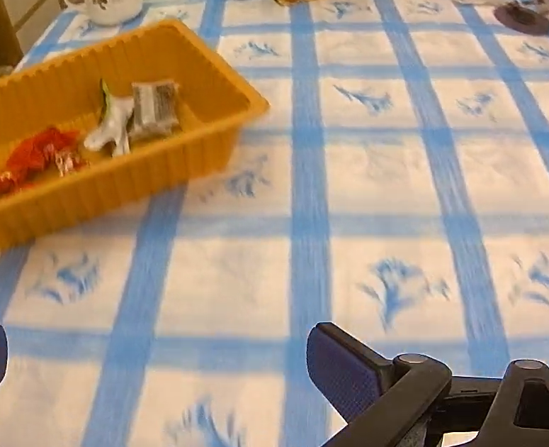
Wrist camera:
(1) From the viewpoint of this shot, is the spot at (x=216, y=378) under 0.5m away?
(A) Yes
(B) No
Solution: A
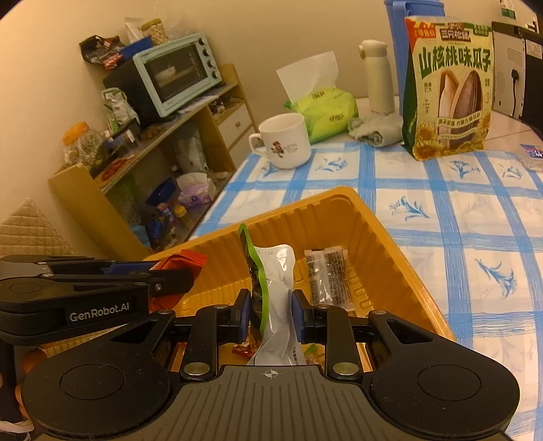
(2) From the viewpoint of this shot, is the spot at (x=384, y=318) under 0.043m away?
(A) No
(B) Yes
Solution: A
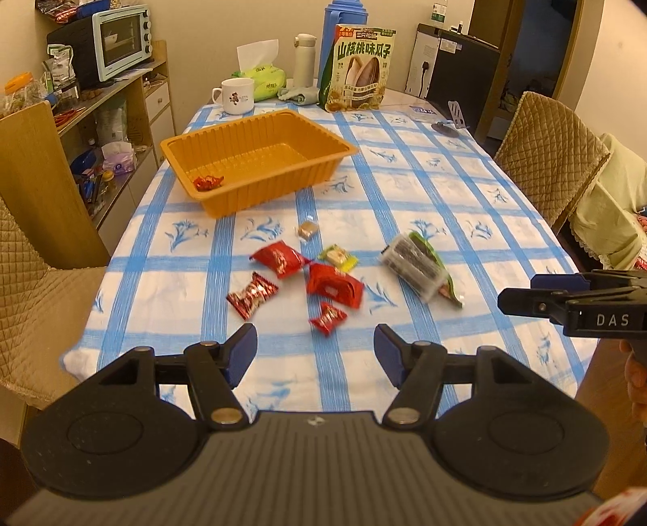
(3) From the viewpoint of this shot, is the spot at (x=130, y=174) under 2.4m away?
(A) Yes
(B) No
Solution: A
